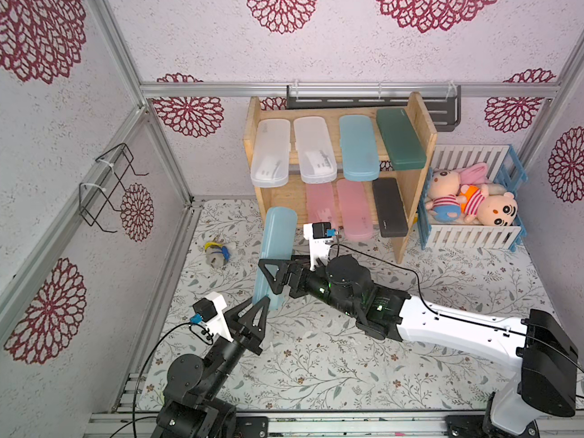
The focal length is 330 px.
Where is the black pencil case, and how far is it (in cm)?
(391, 212), 89.6 cm
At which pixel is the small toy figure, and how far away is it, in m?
(217, 255), 1.018 m
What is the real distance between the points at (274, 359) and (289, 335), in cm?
7.3
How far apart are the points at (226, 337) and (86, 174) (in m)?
0.517
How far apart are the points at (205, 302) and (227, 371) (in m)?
0.136
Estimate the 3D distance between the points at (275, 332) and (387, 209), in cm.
45.4
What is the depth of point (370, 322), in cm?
55.7
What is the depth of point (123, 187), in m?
0.849
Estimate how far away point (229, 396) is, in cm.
81.1
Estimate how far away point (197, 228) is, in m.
1.157
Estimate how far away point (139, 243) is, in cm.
98.9
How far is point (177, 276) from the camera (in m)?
1.044
